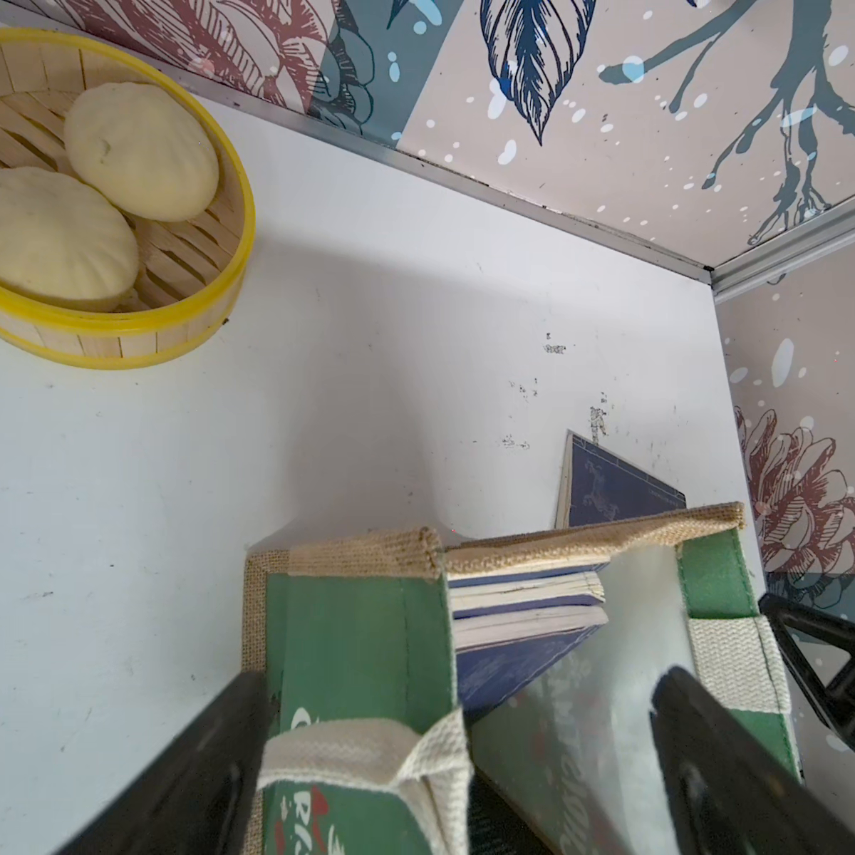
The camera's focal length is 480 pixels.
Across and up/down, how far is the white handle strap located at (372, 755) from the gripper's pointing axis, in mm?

Move 23 millimeters to the left and 50 millimeters down.

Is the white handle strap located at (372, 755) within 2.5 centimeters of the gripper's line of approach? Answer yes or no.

No.

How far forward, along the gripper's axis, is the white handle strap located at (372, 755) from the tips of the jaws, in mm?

Around 17 millimeters to go.

